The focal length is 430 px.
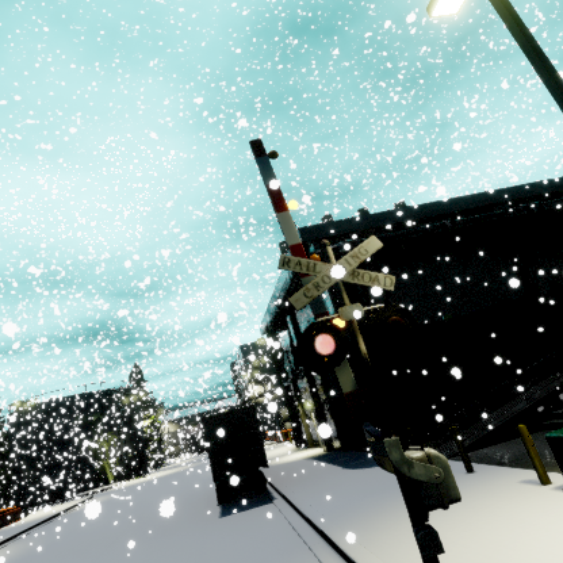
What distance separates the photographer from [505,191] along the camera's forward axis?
2337 cm

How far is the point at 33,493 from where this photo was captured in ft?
184

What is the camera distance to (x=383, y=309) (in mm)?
7181

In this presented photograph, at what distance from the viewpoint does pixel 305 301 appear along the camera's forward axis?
7.12 m

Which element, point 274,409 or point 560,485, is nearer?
point 274,409

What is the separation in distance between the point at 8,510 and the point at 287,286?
31810 mm

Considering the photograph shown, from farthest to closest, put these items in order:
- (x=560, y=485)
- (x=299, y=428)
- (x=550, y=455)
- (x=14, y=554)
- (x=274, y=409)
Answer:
1. (x=299, y=428)
2. (x=14, y=554)
3. (x=550, y=455)
4. (x=560, y=485)
5. (x=274, y=409)

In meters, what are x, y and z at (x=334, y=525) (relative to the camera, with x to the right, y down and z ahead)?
(1.18, 5.66, 10.96)

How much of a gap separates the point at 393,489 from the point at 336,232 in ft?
37.7

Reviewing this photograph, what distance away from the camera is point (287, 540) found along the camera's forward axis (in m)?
11.9

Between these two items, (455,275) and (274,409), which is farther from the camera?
(455,275)

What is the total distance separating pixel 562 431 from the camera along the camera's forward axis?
9358mm

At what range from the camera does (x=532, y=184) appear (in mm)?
23733

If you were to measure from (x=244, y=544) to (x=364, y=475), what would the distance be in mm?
5828

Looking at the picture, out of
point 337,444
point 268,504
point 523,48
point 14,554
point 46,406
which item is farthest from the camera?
point 46,406

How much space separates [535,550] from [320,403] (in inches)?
879

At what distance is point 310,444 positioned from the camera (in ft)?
111

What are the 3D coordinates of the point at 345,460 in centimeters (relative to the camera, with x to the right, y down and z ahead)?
(295, 846, 2214)

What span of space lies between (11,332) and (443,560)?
7.40 metres

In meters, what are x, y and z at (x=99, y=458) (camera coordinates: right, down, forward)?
(-24.50, 23.15, 58.60)

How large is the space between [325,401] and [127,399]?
153 ft

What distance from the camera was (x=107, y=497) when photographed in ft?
137

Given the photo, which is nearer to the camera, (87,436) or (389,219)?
(389,219)
